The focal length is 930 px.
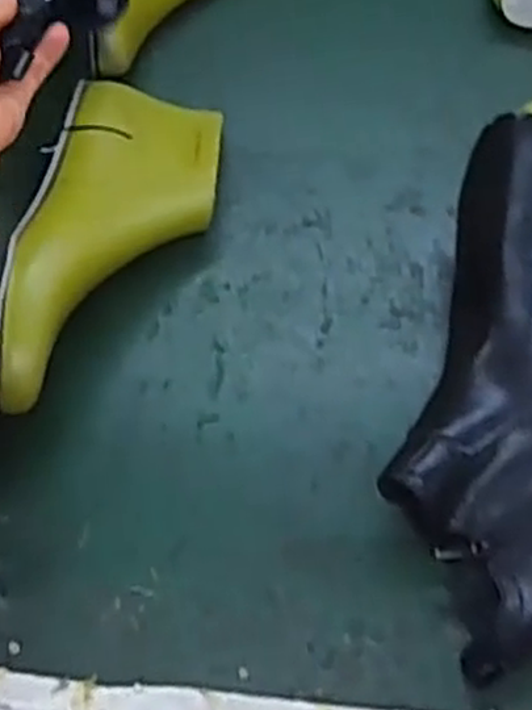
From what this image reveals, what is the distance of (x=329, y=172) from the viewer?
2.170 feet

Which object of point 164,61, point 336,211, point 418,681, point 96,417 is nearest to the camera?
point 418,681

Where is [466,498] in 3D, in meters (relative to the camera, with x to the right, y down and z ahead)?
(0.105, 0.072, 0.522)

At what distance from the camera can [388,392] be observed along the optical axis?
591mm

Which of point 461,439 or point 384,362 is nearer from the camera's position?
point 461,439

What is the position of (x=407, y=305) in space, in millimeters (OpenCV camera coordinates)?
(92, -34, 614)

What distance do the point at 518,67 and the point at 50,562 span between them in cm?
47.8

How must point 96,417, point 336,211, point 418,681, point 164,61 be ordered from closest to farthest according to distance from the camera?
point 418,681, point 96,417, point 336,211, point 164,61

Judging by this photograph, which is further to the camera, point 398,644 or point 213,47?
point 213,47

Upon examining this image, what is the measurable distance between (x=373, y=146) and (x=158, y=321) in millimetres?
207

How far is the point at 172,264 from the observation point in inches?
24.67

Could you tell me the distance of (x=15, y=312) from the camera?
0.535 metres

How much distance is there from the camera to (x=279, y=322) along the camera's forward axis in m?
0.613

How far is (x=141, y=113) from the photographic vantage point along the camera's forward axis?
0.635m

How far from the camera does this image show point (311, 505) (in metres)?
0.561

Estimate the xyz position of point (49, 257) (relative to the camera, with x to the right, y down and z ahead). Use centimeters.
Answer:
(-13.0, -5.9, 55.5)

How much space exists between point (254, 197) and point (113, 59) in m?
0.152

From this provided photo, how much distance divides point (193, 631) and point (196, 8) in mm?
486

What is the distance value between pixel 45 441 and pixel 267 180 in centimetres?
23.4

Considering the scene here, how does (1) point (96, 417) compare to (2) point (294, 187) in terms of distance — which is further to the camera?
(2) point (294, 187)

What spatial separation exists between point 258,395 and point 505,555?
6.67 inches

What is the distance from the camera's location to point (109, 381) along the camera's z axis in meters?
0.587

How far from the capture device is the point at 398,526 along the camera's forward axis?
0.554m
